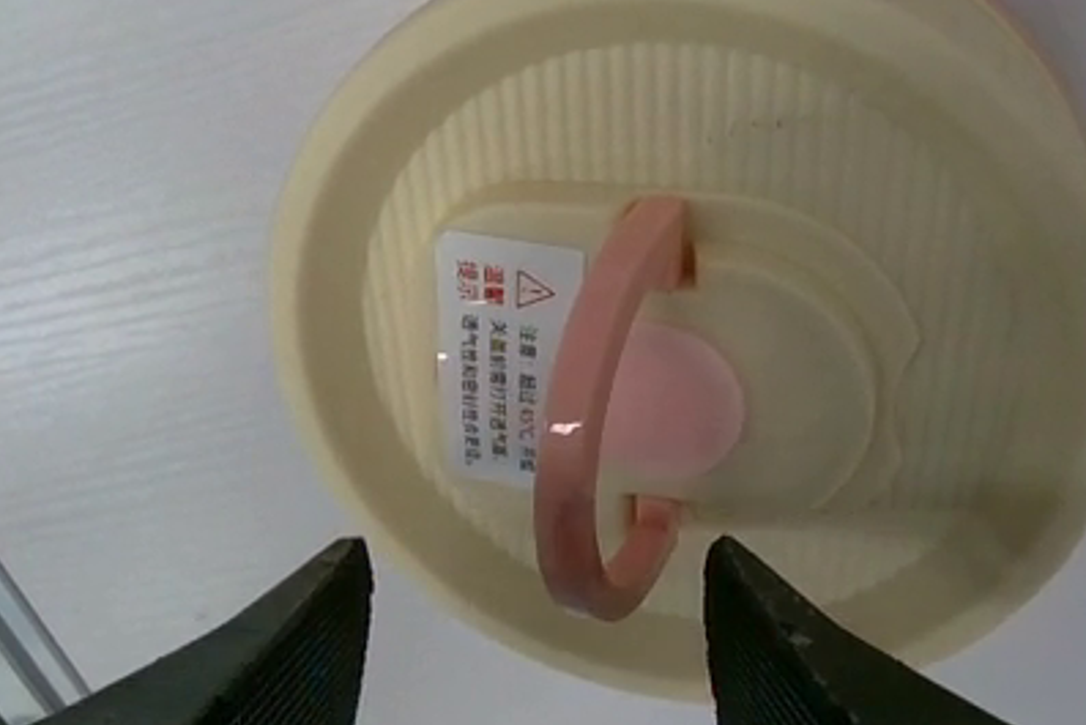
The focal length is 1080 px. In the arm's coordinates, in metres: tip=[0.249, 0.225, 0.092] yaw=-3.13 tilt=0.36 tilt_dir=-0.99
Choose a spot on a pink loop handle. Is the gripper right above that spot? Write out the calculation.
Pink loop handle: pixel (646, 255)
Going straight down, the gripper lands at: (550, 497)
Error right in the picture ≈ 0.012 m
Error up in the picture ≈ 0.042 m
Picture right, in the arm's axes = (cos(yaw), sin(yaw)) = (cos(-3.13), sin(-3.13)) = (-1.000, -0.012)
Picture up, in the arm's axes = (-sin(yaw), cos(yaw)) = (0.012, -1.000)
Move = error right × picture right + error up × picture up = 0.012 × (-1.000, -0.012) + 0.042 × (0.012, -1.000) = (-0.011, -0.042) m
Target = tip + move = (0.249, 0.225) + (-0.011, -0.042) = (0.238, 0.183) m
Length of the move = √((-0.011)² + (-0.042)²) = 0.043 m
Lined up (within 0.02 m)? 0.043 ≥ 0.02, so no
